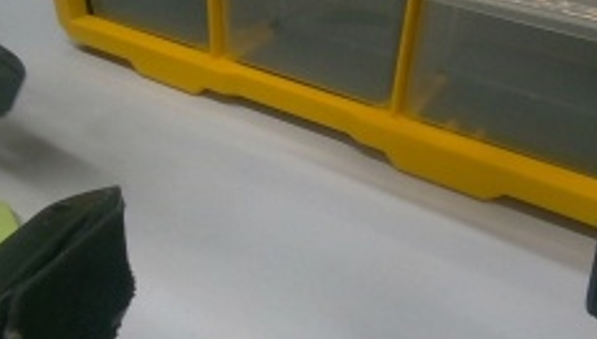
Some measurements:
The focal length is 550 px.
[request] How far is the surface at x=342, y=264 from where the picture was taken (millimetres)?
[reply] 237 mm or so.
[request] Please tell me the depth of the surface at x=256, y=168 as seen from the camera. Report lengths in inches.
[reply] It's roughly 11.5 in from the lens.
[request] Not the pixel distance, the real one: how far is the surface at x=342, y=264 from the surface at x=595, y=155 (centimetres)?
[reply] Somewhere around 12.6 cm.
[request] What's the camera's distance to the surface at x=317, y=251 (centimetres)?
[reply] The depth is 24.4 cm.
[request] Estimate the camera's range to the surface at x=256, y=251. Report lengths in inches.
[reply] 9.5 in.
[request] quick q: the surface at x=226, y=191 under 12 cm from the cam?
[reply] No
